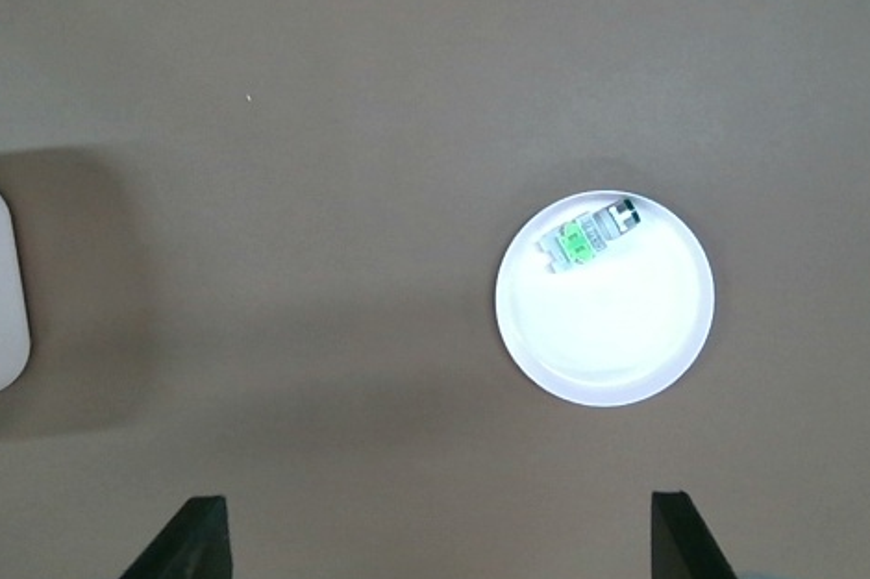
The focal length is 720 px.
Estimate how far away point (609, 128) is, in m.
0.610
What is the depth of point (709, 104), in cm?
60.5
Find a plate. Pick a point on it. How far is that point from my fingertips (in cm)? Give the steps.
Where the fingertips would meet: at (440, 507), depth: about 16.4 cm
Plate: at (608, 332), depth: about 62.1 cm
Ahead = object depth - fingertip depth = 62.1 - 16.4 = 45.7 cm
Right of the fingertips: about 11.5 cm
Down from the fingertips: about 1.4 cm
Total distance = sqrt(ahead^2 + right^2 + down^2) = sqrt(45.7^2 + 11.5^2 + 1.4^2) = 47.1 cm
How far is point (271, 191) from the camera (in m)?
0.626
